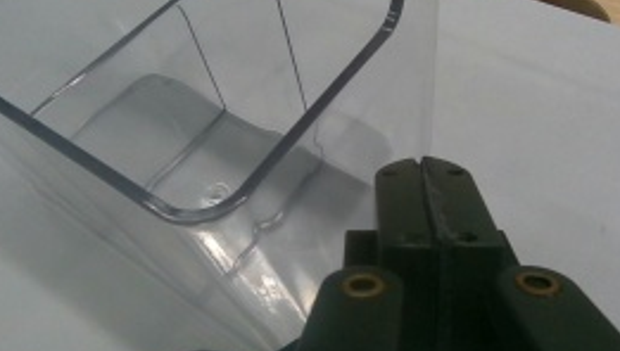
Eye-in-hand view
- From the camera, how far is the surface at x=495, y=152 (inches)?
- Approx. 6.4 in
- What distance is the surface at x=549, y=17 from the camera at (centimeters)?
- Approx. 19.4 cm
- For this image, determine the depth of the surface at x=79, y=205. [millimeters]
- Approx. 174 mm
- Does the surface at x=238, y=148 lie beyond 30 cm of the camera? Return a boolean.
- False
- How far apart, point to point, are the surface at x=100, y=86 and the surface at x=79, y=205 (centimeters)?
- Approx. 5.6 cm
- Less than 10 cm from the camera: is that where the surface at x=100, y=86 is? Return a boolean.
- False
